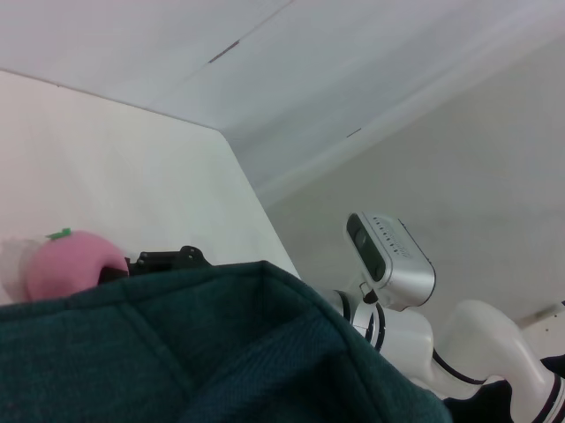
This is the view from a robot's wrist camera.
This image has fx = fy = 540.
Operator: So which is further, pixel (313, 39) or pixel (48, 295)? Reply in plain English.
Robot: Checking pixel (313, 39) against pixel (48, 295), the farther from the camera turns out to be pixel (313, 39).
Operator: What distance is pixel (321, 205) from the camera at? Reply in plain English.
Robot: In camera coordinates, pixel (321, 205) has a depth of 155.0cm.
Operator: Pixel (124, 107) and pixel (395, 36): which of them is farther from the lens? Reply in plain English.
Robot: As for pixel (124, 107) and pixel (395, 36), the farther away is pixel (395, 36).
